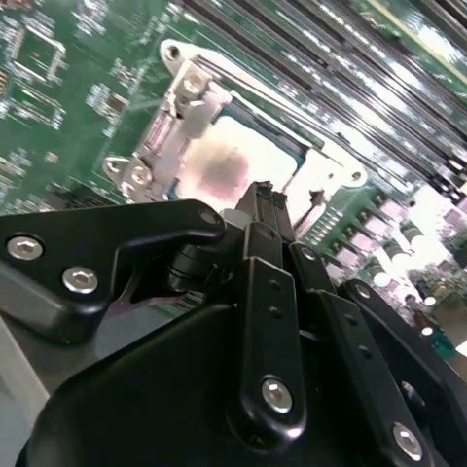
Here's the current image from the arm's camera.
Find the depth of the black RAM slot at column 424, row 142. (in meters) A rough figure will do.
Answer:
0.16 m
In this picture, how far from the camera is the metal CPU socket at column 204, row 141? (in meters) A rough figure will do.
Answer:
0.16 m
